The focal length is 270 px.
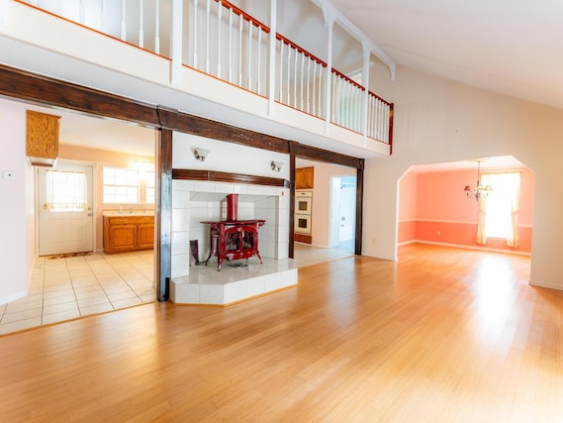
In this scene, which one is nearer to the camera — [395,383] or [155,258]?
[395,383]

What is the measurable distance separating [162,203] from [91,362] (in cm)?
187

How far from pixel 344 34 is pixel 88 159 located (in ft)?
22.1

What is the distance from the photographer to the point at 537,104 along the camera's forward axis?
4.34 metres

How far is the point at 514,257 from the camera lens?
693 cm

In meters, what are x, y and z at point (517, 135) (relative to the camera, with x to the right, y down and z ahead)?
(4.20, -1.35, 4.55)

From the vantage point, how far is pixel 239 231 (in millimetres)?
4255

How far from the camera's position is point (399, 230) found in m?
8.76

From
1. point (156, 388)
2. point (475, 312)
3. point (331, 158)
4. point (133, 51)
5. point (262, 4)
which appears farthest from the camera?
point (331, 158)

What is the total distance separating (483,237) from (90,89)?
976 cm

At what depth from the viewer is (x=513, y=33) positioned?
244 cm

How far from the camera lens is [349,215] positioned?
9.16m

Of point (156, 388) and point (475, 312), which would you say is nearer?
point (156, 388)

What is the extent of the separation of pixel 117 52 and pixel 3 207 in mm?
2472

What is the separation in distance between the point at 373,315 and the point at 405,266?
2.98 m

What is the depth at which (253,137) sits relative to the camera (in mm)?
4390

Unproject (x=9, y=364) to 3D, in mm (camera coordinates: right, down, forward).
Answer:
(-2127, 1195, 2206)

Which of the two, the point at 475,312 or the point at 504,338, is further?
the point at 475,312

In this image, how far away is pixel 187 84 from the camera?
2.92 metres

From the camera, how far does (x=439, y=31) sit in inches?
126

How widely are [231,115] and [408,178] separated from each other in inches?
295

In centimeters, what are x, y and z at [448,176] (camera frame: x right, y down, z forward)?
(556, -115, 861)

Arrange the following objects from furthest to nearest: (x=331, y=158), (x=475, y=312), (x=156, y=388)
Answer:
(x=331, y=158), (x=475, y=312), (x=156, y=388)
